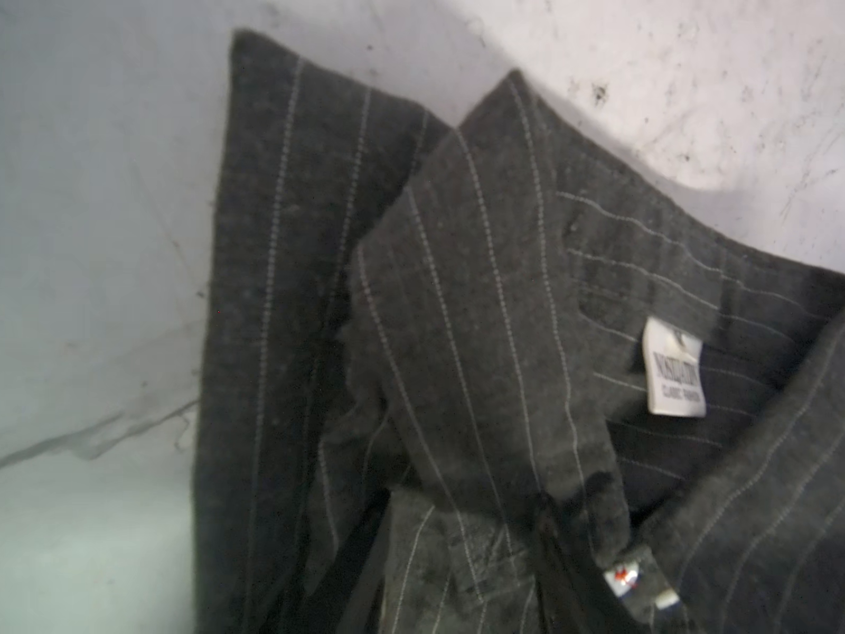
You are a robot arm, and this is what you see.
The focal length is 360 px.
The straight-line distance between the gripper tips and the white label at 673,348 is 0.08 metres.
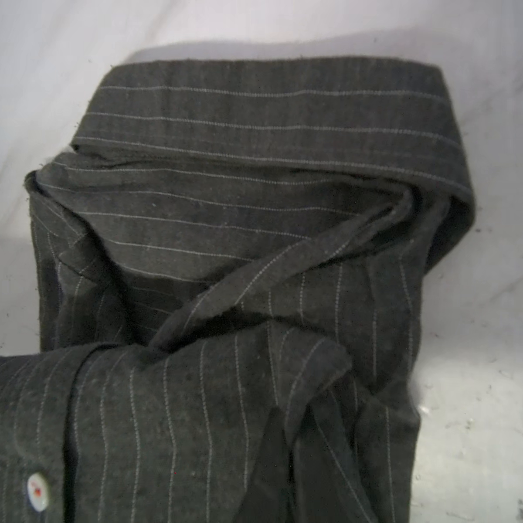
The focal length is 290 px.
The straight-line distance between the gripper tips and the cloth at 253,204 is 0.07 metres.
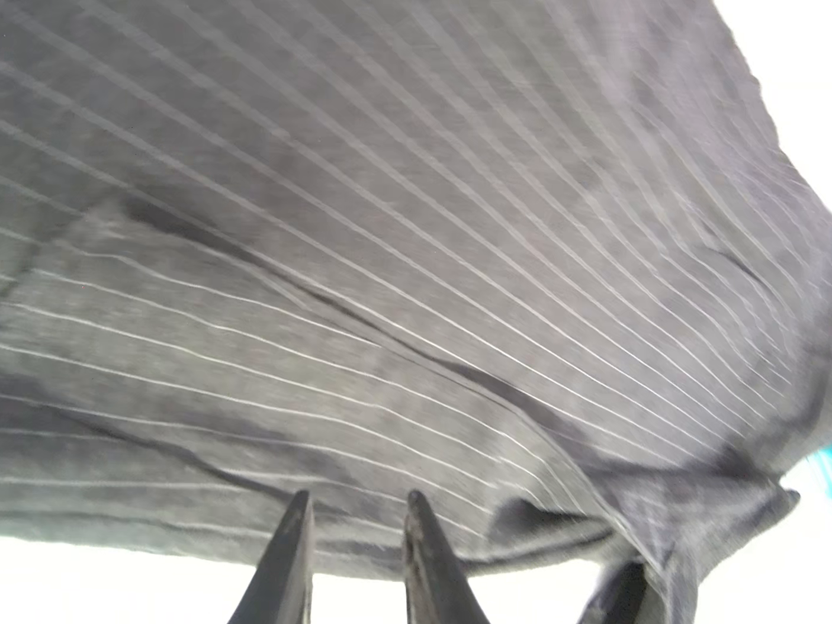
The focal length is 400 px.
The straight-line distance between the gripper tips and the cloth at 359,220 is 0.09 metres.
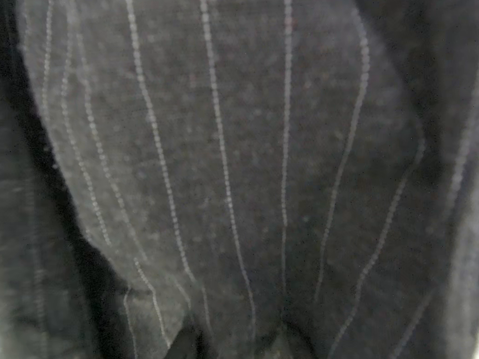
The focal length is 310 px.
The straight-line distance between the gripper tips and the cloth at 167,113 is 0.07 metres.
